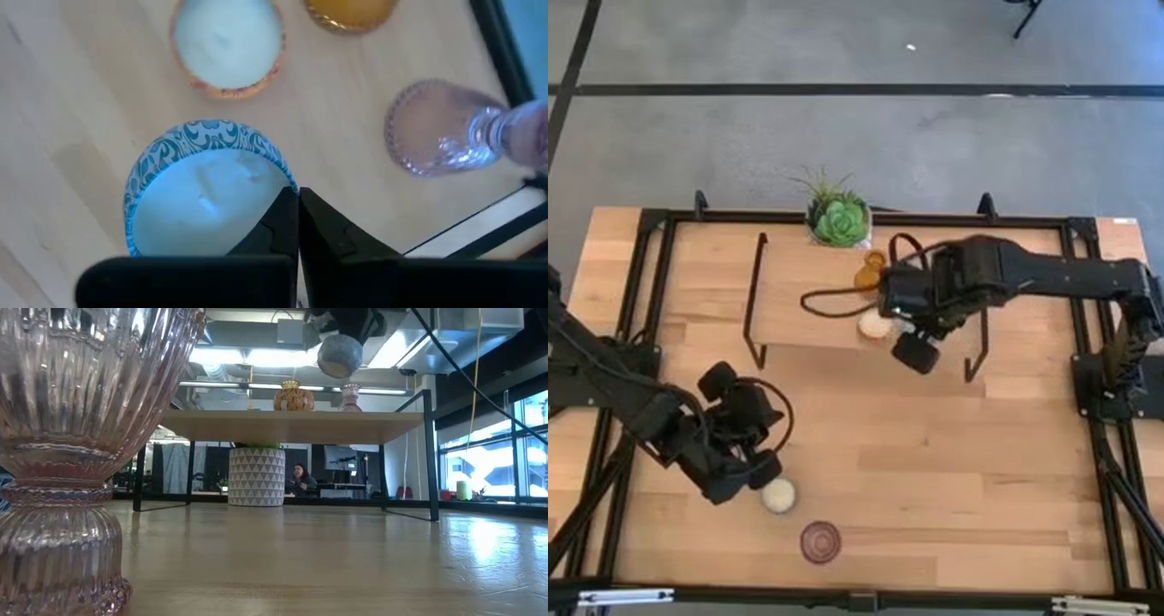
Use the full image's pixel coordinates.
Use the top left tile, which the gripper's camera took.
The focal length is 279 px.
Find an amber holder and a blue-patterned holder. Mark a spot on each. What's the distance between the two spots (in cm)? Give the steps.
Amber holder: pixel (350, 13), depth: about 16.8 cm
Blue-patterned holder: pixel (201, 193), depth: about 10.6 cm
Offset in the image plane: about 12.5 cm
Depth offset = 16.8 - 10.6 = 6.2 cm
Distance = sqrt(offset in the image plane^2 + depth offset^2) = sqrt(12.5^2 + 6.2^2) = 14.0 cm
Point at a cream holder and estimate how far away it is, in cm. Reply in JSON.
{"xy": [227, 42], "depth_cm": 14.7}
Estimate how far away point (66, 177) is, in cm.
30.8
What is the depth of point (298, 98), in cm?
18.5
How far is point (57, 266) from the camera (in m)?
0.318
